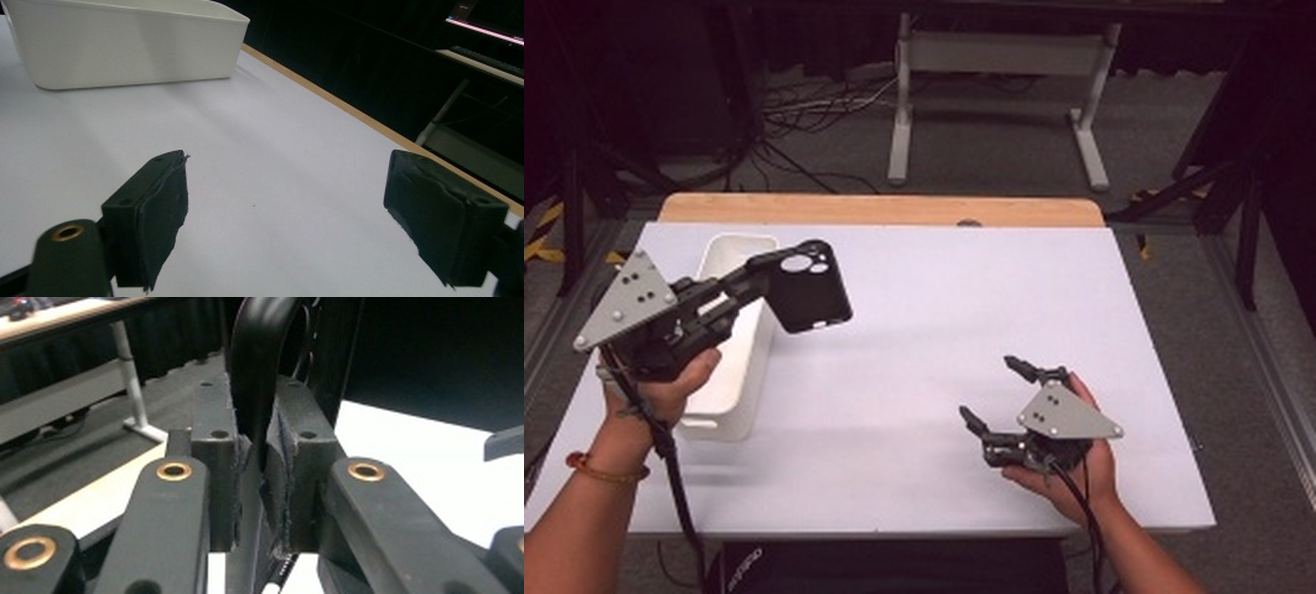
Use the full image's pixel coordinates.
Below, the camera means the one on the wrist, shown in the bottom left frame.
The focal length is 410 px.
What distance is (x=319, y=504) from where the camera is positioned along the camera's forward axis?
0.089 m

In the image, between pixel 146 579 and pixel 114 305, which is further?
pixel 114 305

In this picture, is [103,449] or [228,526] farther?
[103,449]

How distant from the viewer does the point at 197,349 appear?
2705 mm

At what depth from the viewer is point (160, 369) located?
8.321 ft

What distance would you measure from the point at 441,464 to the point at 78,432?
6.498ft

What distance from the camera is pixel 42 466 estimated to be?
72.87 inches

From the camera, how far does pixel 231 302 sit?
1506 millimetres

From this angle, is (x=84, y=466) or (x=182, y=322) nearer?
(x=84, y=466)

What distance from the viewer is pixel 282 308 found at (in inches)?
3.68

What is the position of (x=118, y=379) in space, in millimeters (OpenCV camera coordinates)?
(-692, -317, 1898)

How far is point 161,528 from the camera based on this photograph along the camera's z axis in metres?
0.061

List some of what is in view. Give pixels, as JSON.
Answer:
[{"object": "case", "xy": [298, 320]}]

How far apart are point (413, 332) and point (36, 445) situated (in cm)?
183.5

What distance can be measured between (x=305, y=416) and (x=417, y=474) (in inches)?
18.09

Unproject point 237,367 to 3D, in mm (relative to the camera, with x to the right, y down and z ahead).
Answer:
(-6, -19, 98)

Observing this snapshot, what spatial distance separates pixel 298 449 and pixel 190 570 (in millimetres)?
39

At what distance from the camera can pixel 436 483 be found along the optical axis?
50.2 centimetres
